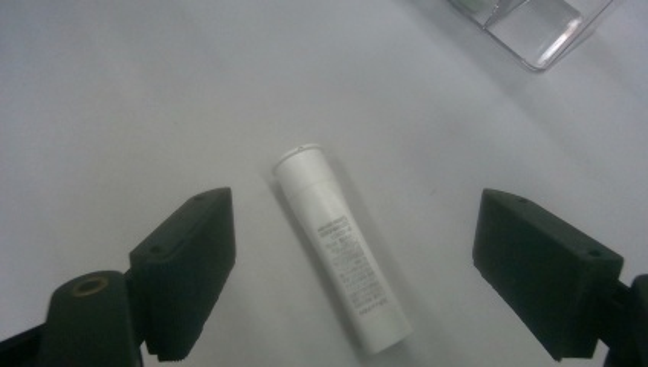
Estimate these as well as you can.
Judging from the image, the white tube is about 3.4 in long.
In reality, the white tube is 0.7 in wide.
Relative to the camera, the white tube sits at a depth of 5.6 in.
